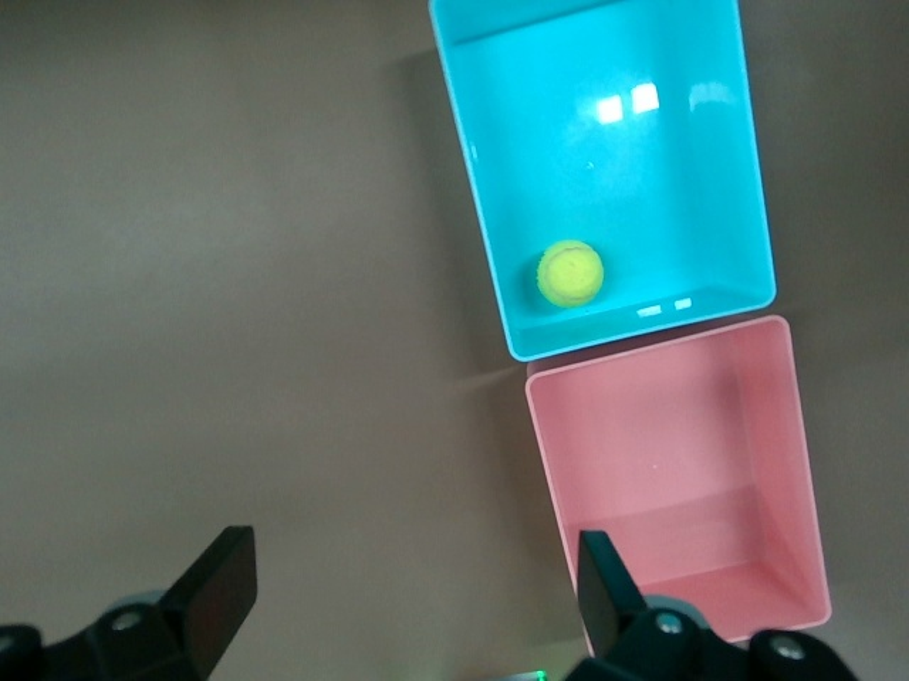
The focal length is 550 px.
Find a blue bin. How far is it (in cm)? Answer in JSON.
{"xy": [604, 112], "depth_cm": 55.4}
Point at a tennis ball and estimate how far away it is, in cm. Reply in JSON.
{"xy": [570, 273], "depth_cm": 52.3}
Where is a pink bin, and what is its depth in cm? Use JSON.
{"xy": [673, 447], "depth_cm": 61.7}
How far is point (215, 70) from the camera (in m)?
0.556
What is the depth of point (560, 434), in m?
0.617
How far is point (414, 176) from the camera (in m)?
0.570
